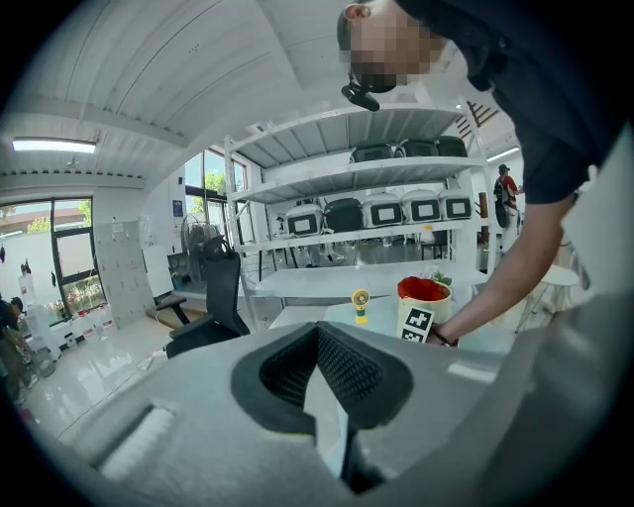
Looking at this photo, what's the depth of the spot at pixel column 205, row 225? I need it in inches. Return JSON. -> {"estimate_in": 147.9}
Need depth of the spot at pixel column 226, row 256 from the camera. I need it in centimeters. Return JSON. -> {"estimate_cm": 89.7}
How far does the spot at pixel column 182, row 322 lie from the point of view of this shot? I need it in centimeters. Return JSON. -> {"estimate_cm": 85.8}
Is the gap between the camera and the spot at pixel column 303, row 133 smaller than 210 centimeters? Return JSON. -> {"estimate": true}
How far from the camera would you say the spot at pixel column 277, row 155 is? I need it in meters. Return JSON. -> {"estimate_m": 1.298}
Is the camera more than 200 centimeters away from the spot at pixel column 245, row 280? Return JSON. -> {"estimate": false}
